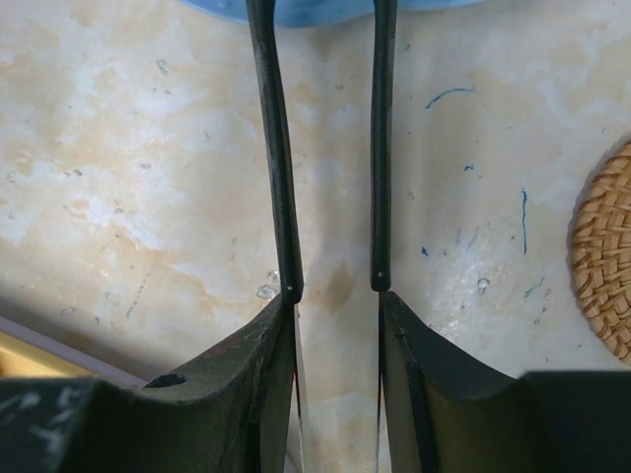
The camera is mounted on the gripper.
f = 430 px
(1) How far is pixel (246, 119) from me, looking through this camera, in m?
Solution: Approx. 0.165 m
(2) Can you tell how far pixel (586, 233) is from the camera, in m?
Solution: Approx. 0.147 m
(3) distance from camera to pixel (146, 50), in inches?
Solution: Approx. 6.6 in
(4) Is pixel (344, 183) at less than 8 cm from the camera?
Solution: No
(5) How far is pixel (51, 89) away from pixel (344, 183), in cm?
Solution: Approx. 12.1 cm
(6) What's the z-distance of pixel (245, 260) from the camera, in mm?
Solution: Approx. 172 mm
